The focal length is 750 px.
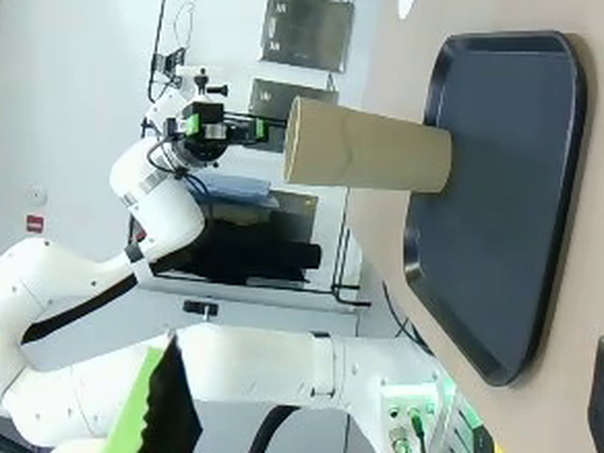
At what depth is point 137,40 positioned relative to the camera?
13.953 ft

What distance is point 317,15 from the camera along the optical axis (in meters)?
4.28

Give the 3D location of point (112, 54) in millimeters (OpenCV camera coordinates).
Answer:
(-1131, -989, 4264)

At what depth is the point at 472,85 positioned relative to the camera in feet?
2.20

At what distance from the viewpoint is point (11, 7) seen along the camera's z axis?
4183 millimetres

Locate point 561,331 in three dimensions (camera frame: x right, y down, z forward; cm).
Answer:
(16.8, 7.1, 46.8)

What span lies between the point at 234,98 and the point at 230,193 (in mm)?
569

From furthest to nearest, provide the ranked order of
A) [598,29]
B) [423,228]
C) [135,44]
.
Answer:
[135,44] → [423,228] → [598,29]

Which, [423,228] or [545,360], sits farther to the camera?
[423,228]

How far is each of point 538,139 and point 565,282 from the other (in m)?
0.11

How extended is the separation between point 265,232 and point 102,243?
3.328 feet

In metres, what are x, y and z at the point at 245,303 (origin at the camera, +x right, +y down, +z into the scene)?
(-0.343, 0.460, 4.483)

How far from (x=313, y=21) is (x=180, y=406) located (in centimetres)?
432.4

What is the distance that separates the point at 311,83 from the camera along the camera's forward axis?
4.35 m

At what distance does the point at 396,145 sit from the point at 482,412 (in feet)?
0.87

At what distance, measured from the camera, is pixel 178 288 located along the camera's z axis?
4448mm

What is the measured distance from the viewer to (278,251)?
4345mm

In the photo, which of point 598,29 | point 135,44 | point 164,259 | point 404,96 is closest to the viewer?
point 598,29

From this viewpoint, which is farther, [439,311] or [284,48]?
[284,48]

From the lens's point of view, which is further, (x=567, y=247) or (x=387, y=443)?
(x=387, y=443)

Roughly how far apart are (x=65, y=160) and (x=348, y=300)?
189.3 cm

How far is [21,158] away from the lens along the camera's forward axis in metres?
4.36

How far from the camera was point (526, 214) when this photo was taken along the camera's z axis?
0.53 metres
